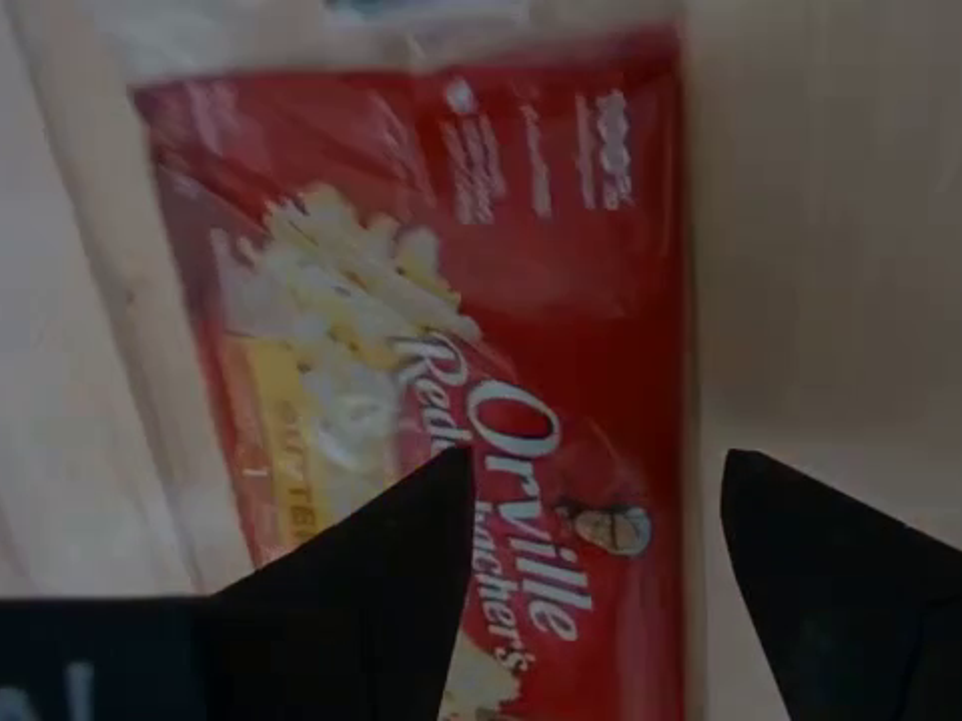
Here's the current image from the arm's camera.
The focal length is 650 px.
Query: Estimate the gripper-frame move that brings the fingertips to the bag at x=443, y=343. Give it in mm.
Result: left 28 millimeters, up 20 millimeters, forward 12 millimeters
